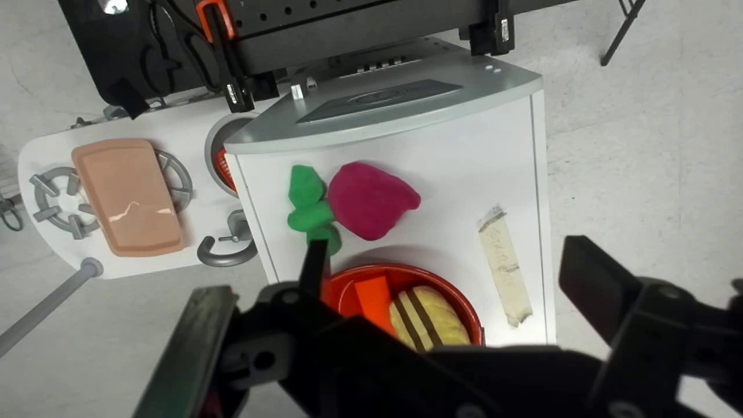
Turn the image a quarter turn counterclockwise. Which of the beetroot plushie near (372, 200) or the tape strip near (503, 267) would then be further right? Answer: The tape strip.
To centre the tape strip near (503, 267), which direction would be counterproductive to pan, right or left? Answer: Left.
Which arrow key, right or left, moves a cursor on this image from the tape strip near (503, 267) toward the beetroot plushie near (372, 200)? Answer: Left.
